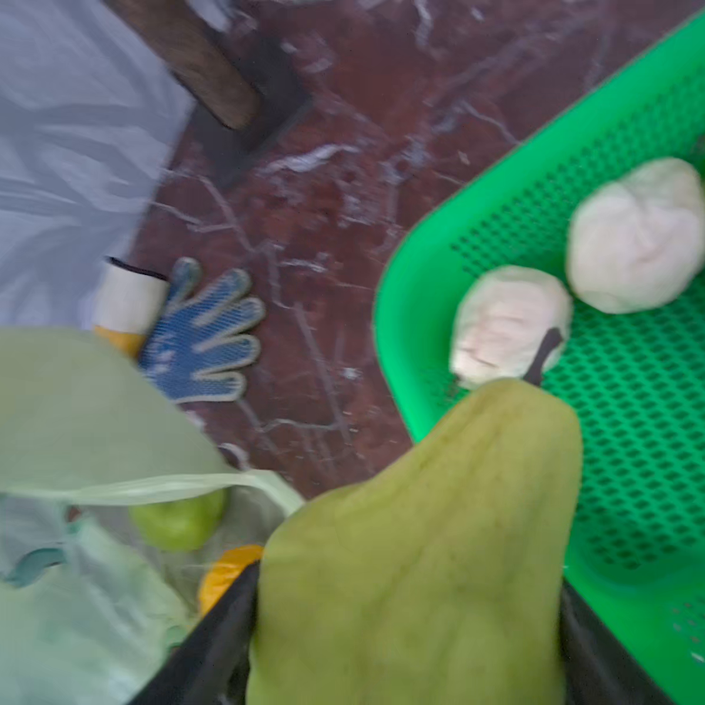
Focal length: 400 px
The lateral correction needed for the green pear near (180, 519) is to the left.
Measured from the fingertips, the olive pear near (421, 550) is 0.9 inches away.
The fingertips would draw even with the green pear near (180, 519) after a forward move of 6.7 inches.
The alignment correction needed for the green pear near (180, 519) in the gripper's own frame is 7.1 inches to the left and 6.6 inches down.
